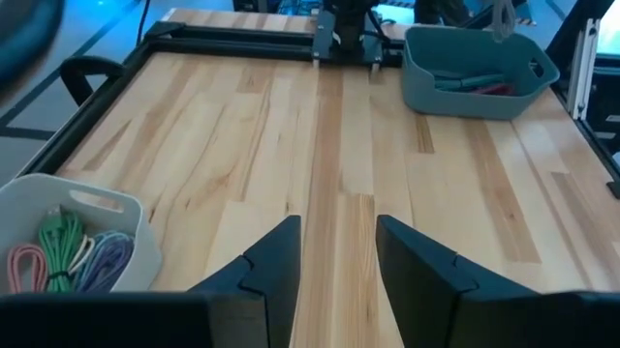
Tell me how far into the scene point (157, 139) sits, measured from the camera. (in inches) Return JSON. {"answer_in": 17.5}
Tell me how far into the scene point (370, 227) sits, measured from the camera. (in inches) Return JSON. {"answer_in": 14.0}
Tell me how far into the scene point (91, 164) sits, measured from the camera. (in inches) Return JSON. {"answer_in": 16.1}
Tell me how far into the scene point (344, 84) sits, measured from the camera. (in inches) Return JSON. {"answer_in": 21.3}
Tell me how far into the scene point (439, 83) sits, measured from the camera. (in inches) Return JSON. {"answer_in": 20.1}
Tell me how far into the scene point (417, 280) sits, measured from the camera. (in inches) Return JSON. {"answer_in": 2.9}
